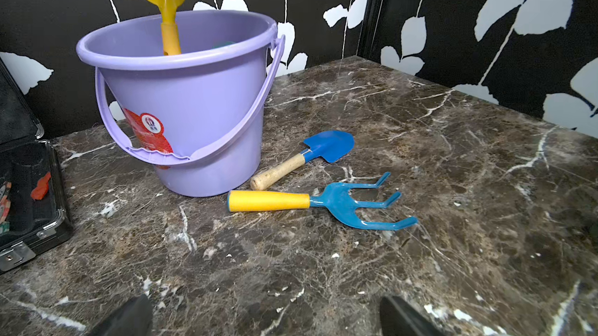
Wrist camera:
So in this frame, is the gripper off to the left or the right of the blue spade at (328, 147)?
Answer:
Left
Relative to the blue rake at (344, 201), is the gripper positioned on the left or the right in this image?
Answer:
Left
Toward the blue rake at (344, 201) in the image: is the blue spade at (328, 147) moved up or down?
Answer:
Down
